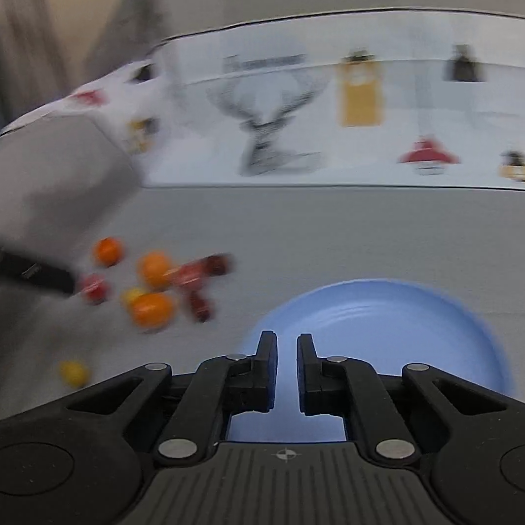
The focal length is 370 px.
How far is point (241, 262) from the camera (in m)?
0.399
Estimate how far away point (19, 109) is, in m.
0.701
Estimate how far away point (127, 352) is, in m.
0.316
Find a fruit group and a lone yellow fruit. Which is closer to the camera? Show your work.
Fruit group: at (153, 309), depth ~ 32.6 cm
Lone yellow fruit: at (74, 372), depth ~ 28.5 cm
Comparison: 28.5 < 32.6
Closer: lone yellow fruit
